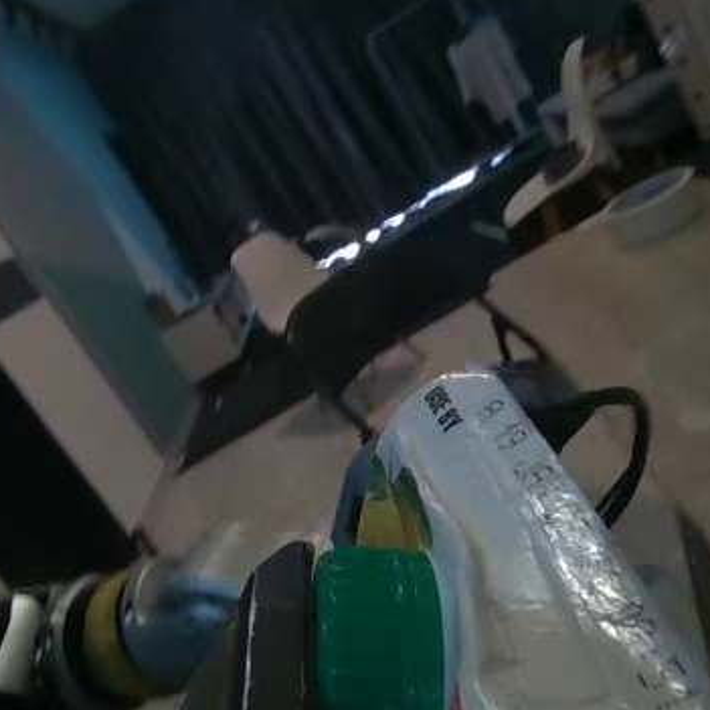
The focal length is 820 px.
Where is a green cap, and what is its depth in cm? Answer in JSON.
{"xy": [381, 660], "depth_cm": 7.9}
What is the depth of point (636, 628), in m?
0.068
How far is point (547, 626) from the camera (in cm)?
7.1
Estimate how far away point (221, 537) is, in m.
0.375
